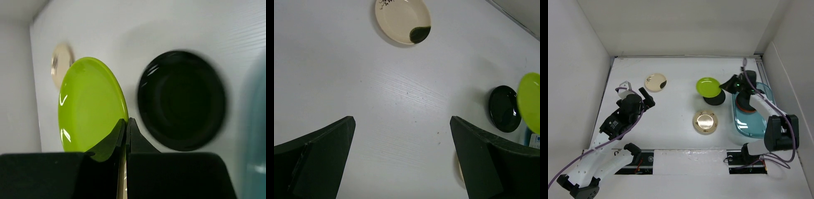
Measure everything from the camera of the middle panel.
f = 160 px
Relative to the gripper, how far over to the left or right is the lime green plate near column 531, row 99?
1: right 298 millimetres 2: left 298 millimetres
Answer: 1
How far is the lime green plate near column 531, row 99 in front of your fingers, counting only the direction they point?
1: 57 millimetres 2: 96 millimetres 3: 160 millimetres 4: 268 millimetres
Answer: 3
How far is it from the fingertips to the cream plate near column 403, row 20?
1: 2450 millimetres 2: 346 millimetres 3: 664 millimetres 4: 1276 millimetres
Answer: 2
